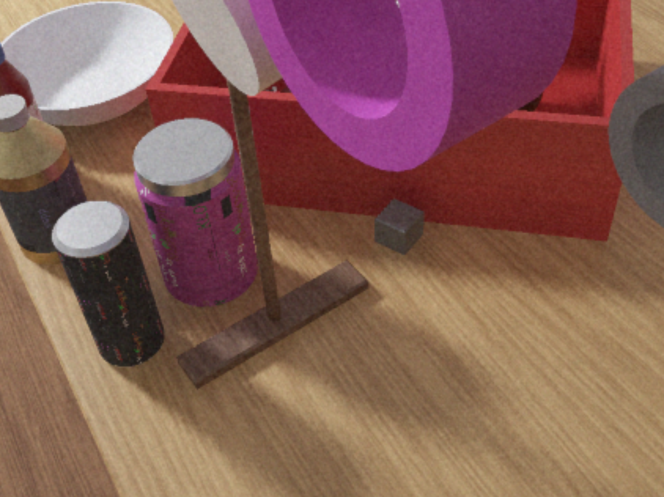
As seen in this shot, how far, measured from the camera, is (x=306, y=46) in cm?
31.3

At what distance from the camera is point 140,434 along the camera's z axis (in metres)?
0.618

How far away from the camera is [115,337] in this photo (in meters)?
0.626

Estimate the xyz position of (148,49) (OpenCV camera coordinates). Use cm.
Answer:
(-19.7, -21.4, 91.4)

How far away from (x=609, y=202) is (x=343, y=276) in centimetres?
21.6

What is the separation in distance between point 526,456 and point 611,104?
30.3cm

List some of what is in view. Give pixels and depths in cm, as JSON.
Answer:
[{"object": "cube", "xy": [398, 227], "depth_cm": 70.4}, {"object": "jar", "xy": [197, 211], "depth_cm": 61.1}]

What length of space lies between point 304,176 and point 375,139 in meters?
0.447

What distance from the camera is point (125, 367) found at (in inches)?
25.74

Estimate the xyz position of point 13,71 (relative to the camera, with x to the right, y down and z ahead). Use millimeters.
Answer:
(-276, -154, 732)

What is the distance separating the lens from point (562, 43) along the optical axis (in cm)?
26.3

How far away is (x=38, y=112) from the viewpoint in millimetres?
768

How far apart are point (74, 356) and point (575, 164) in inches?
16.30

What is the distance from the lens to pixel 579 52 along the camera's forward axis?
0.883 meters

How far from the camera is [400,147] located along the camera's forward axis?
0.924 feet
